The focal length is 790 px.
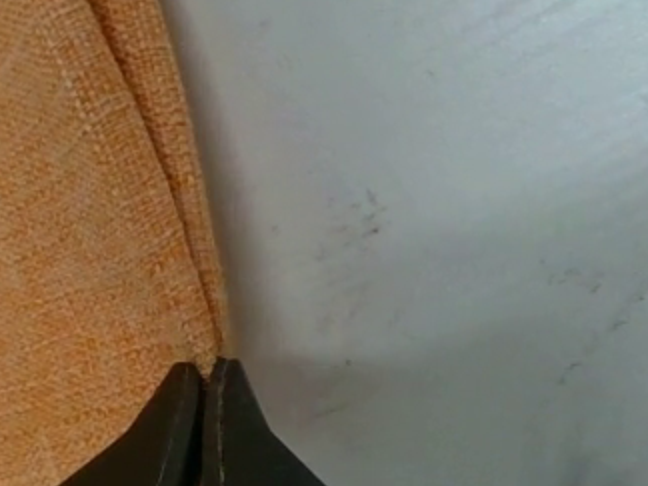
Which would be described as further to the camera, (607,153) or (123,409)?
(123,409)

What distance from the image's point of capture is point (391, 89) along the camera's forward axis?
15.0 cm

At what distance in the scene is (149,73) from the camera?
0.156 meters

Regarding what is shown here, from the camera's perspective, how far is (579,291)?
0.475ft

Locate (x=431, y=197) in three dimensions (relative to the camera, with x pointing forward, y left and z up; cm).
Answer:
(15.1, -2.0, 0.8)

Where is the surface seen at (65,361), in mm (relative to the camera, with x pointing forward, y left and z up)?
(170, 58, -26)

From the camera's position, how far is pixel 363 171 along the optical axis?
155 millimetres

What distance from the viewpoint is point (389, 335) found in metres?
0.160

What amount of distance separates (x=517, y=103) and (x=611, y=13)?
0.065ft

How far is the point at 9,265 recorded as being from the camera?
0.565 ft

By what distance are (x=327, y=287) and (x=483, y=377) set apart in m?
0.035

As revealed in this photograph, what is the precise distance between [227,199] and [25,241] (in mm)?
46

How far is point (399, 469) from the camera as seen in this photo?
0.539ft

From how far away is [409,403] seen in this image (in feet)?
0.527

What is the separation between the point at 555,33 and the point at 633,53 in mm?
13

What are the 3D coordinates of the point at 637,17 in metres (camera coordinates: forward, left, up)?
(0.134, -0.050, 0.036)

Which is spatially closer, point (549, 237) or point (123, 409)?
point (549, 237)

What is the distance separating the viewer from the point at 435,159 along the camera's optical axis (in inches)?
5.89

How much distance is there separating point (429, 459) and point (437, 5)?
87mm

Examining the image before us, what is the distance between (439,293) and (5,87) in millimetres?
99
